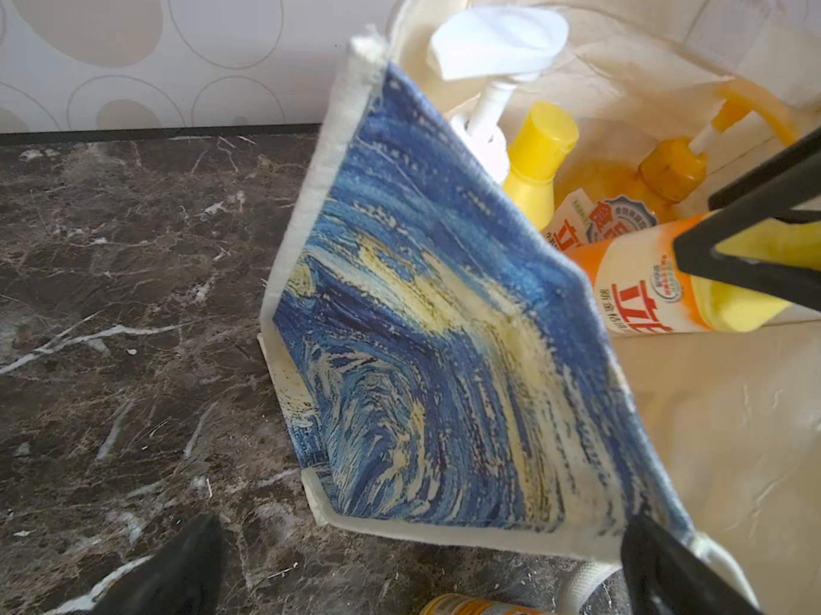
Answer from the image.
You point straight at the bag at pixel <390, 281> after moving 13 mm left and 29 mm up.
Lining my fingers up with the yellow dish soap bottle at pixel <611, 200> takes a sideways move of 124 mm right.
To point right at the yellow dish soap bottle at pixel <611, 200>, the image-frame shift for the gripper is up.
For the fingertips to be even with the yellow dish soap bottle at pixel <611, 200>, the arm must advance 202 mm.
